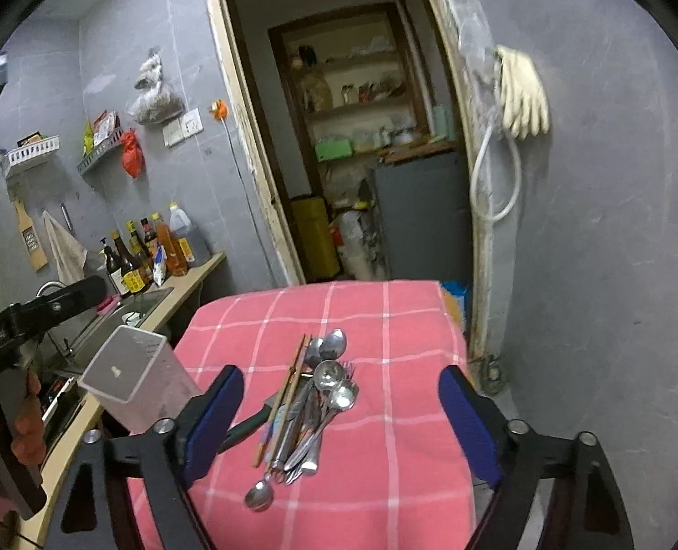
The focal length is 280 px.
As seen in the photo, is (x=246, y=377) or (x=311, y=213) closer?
(x=246, y=377)

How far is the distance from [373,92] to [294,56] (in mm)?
663

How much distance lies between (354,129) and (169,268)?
167.7cm

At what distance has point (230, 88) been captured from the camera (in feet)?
2.351

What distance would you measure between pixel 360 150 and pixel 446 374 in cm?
205.6

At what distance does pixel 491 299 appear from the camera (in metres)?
0.978

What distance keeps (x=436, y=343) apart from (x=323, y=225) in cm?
155.1

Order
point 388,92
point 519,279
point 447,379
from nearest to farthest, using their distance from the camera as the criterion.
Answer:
point 447,379 → point 519,279 → point 388,92

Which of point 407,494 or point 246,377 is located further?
point 246,377

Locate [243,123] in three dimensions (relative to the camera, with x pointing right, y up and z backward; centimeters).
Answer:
(-30.9, 49.8, -78.1)

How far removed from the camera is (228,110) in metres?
0.751

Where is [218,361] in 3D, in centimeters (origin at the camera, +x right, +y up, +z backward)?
(-20.8, -14.7, -43.4)

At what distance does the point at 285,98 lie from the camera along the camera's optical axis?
1.744m

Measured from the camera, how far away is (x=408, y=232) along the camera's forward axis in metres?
1.273

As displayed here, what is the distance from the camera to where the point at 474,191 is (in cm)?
68.8

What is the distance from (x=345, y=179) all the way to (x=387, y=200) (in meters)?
1.007

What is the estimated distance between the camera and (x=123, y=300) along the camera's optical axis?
87.6 cm

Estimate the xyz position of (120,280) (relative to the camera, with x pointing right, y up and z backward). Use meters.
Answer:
(-0.848, -0.006, -0.846)

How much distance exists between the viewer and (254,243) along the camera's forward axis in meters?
0.979

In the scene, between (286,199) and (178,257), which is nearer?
(178,257)

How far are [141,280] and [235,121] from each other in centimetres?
66.1

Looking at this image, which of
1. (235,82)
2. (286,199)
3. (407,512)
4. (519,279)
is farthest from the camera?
(286,199)

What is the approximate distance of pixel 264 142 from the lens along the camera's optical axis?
2.861ft
